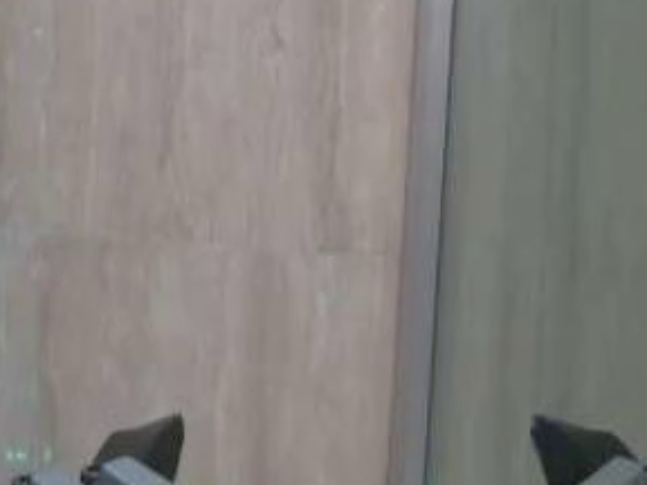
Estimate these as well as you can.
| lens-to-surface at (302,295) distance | 75 cm. |
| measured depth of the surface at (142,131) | 71 cm. |
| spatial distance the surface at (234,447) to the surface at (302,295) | 13 cm. |
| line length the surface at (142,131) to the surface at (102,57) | 7 cm. |
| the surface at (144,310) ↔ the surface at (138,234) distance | 6 cm. |
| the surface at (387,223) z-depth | 76 cm. |
